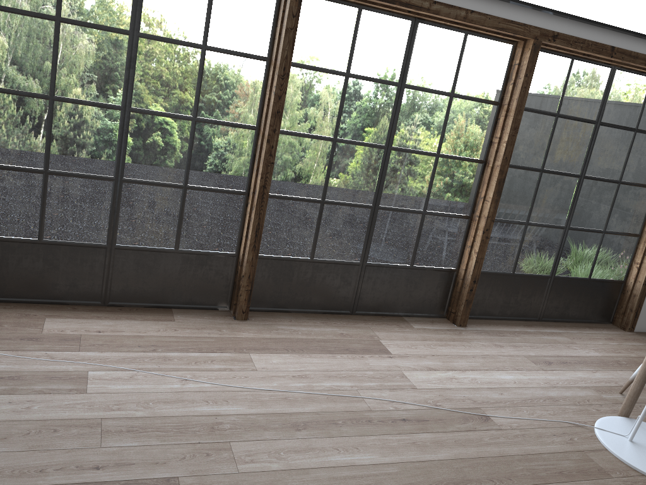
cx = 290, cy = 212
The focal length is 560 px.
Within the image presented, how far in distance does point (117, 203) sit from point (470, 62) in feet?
8.48

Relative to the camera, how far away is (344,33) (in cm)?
359

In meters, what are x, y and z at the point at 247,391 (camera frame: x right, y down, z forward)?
(-0.22, 0.94, 2.92)

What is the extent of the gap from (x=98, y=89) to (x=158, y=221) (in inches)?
34.6

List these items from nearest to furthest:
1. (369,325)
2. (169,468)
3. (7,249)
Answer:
(169,468) → (7,249) → (369,325)

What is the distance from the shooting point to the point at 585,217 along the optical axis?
182 inches

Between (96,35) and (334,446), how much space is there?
2536 mm

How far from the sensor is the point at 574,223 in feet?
15.1

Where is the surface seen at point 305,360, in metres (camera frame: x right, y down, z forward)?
(0.09, 0.89, 3.35)

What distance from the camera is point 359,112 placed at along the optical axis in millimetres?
3767

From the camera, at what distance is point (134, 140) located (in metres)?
3.38

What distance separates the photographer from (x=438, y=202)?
4149 millimetres

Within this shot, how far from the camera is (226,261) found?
3.77 m

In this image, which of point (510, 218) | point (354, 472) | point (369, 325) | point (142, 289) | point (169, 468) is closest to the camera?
point (169, 468)

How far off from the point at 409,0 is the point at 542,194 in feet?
6.43

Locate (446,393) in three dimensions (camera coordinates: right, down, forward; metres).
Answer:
(0.91, 1.06, 3.26)

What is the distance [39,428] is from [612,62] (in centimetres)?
443

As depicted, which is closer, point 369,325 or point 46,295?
point 46,295

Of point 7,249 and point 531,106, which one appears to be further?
point 531,106

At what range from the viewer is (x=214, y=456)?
238 centimetres

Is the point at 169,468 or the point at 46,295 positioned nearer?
the point at 169,468

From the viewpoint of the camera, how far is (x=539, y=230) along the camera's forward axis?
14.8 ft

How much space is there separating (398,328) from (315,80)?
188 cm
